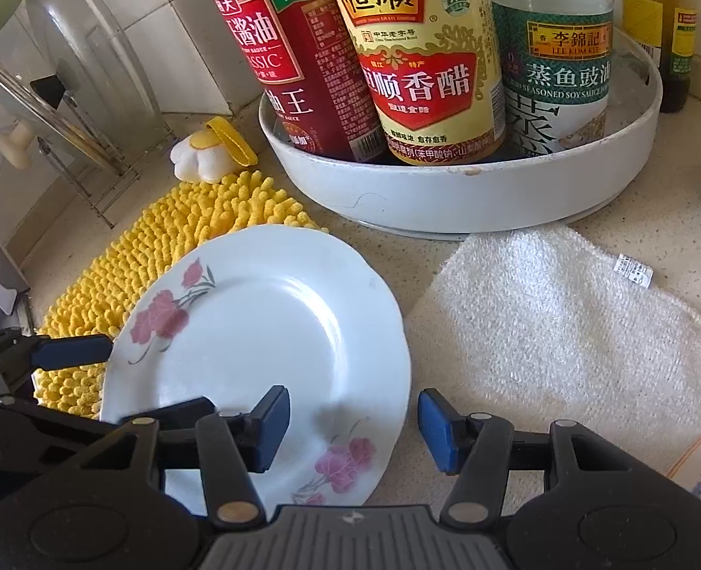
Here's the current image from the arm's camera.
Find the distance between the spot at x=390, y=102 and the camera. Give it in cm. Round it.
16 cm

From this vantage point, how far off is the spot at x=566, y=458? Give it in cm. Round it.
7 cm

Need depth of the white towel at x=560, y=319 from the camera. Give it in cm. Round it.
16 cm

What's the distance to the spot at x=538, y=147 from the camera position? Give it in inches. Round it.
7 in

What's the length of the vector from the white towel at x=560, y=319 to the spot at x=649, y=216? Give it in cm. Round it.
10 cm

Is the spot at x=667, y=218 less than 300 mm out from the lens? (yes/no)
yes

